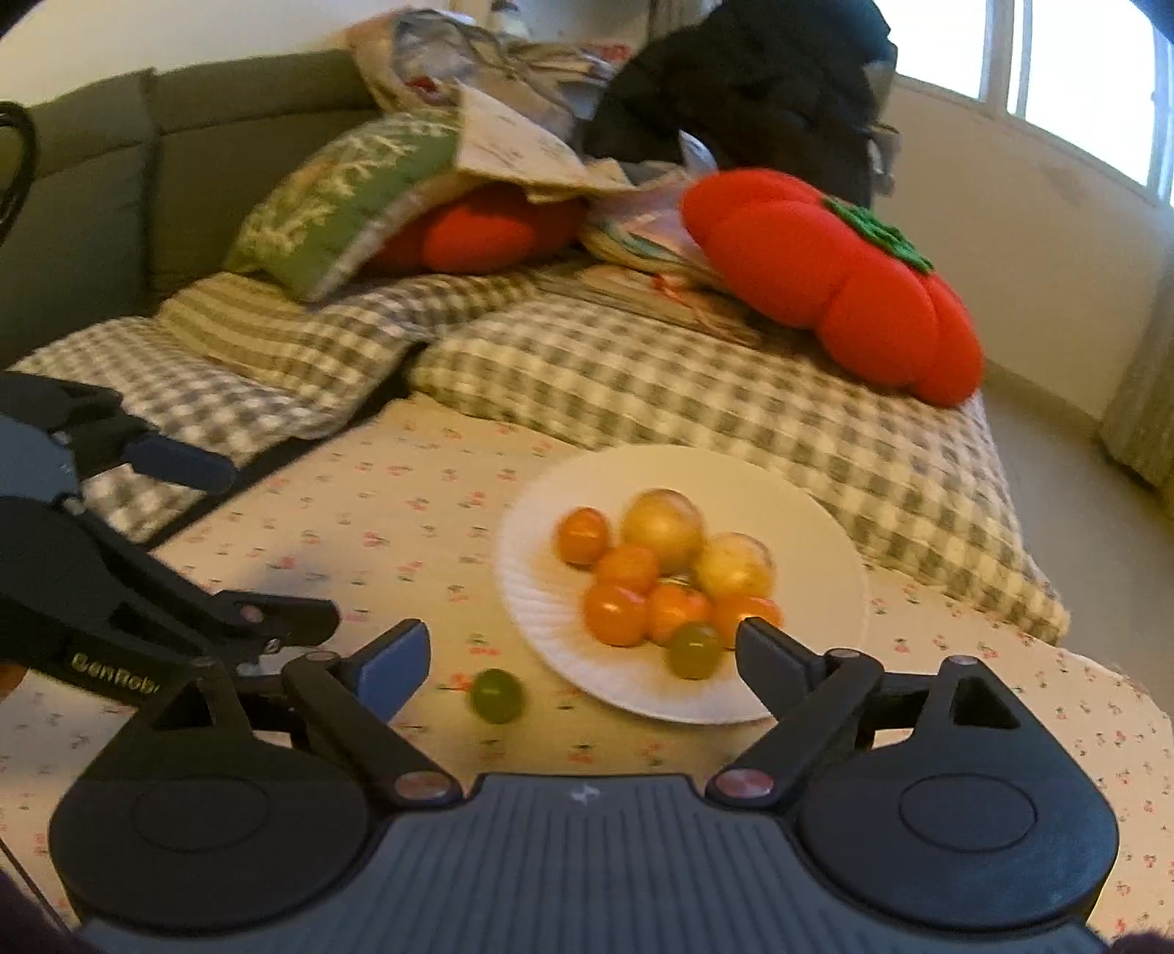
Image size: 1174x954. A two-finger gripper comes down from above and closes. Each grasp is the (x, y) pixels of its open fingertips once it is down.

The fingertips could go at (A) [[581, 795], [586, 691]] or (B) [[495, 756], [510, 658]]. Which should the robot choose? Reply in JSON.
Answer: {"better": "B", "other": "misses"}

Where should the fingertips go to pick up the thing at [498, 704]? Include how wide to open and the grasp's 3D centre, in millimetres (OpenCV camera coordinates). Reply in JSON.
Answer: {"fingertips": [[495, 750], [500, 660]], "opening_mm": 53, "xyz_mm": [-43, 104, 261]}

